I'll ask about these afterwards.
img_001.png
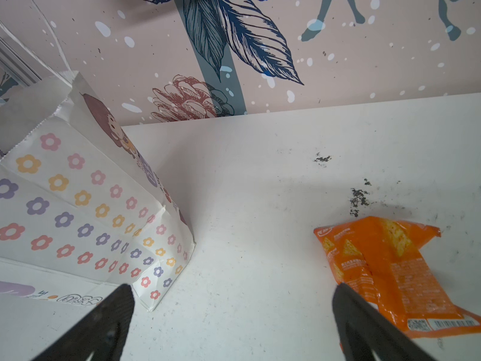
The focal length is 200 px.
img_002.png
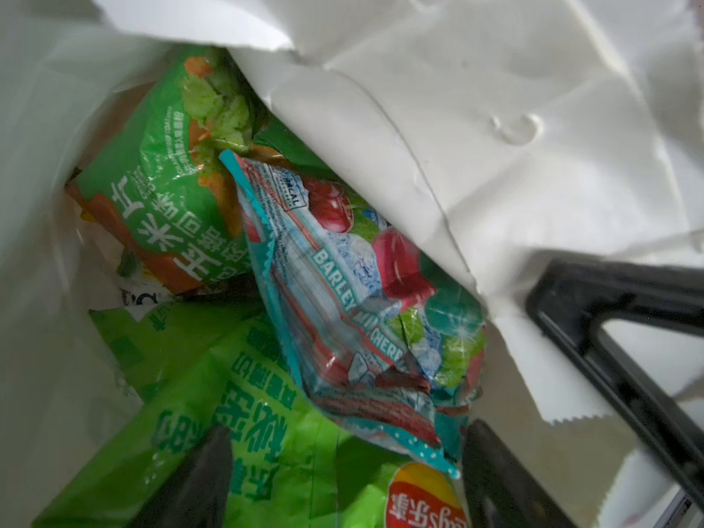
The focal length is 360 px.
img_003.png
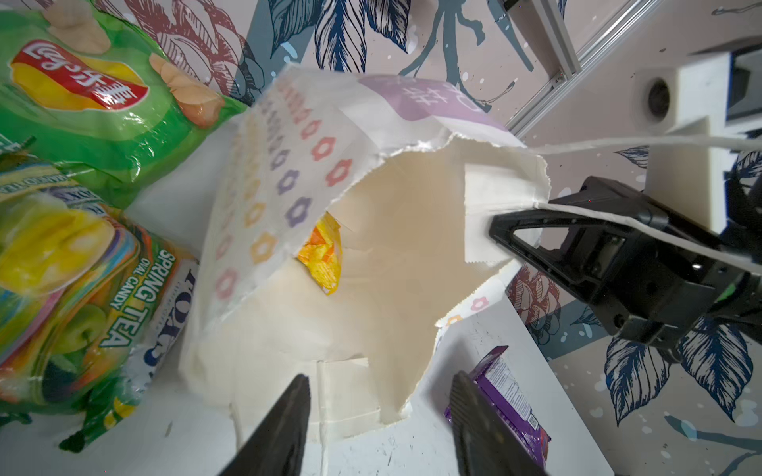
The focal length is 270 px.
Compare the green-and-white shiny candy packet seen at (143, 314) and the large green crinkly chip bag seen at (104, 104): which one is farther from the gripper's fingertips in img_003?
large green crinkly chip bag
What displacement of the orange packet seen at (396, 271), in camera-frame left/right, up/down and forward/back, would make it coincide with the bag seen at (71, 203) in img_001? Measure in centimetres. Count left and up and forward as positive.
[31.0, 6.7, -2.4]
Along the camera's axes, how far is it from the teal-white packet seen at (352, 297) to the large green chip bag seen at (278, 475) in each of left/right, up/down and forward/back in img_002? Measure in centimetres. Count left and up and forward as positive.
[2.0, -4.1, -1.9]
